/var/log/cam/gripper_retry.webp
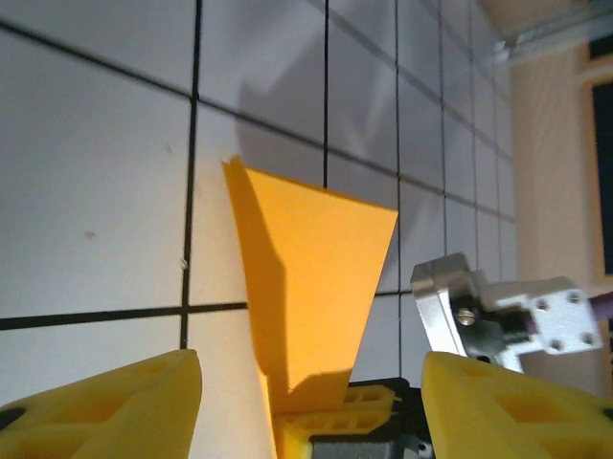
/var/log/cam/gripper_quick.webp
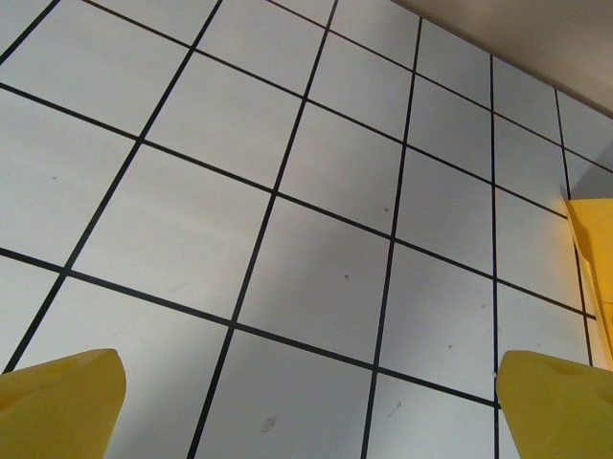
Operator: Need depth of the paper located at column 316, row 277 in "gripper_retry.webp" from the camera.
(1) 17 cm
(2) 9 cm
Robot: (1) 17 cm
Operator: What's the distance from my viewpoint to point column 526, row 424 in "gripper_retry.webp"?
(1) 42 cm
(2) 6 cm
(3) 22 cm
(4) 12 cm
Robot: (2) 6 cm
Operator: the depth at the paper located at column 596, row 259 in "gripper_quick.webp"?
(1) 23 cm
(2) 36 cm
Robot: (2) 36 cm
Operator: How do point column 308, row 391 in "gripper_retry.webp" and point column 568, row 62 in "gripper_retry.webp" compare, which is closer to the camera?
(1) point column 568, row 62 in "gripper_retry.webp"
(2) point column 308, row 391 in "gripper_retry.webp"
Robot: (2) point column 308, row 391 in "gripper_retry.webp"
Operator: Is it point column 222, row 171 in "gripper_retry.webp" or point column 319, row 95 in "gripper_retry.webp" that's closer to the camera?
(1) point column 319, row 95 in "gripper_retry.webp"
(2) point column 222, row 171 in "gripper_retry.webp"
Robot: (2) point column 222, row 171 in "gripper_retry.webp"
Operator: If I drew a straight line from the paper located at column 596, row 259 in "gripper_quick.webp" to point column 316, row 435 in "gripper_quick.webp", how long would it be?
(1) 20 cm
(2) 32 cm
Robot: (2) 32 cm
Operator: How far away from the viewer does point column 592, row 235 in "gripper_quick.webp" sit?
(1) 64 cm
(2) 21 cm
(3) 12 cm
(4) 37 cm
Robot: (4) 37 cm
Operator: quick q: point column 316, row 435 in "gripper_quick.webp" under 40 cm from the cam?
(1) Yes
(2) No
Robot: (1) Yes
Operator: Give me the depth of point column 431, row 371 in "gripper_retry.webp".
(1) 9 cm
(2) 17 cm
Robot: (1) 9 cm
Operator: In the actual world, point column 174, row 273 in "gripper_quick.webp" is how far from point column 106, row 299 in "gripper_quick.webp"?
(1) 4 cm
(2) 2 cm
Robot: (1) 4 cm
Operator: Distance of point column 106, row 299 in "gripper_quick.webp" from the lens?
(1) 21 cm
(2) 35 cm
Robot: (1) 21 cm
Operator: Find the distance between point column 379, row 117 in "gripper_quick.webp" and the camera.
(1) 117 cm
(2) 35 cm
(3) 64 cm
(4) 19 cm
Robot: (2) 35 cm
